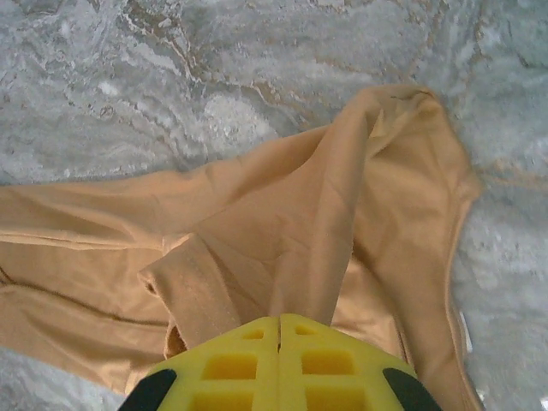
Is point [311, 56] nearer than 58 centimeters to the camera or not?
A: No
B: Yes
B
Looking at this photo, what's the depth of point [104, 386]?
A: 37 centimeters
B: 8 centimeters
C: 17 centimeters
A
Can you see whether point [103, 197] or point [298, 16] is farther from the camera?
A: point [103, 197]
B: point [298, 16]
A
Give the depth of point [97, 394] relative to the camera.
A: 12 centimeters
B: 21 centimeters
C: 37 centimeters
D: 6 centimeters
C
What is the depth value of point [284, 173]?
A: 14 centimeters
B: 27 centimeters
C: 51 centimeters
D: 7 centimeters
B
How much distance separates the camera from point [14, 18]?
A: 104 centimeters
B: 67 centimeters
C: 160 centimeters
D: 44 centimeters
D
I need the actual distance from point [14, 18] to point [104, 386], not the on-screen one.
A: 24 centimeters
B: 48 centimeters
B
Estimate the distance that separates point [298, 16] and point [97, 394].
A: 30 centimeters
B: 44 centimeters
B
